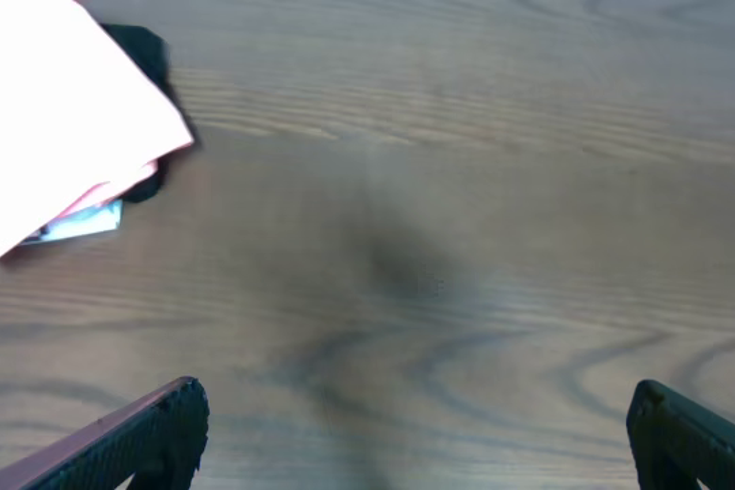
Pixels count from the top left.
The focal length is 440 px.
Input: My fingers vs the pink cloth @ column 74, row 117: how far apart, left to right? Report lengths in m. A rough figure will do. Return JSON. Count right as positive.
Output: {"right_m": -0.26}
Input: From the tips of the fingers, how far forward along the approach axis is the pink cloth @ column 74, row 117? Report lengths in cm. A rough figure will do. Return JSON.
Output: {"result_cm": 28}
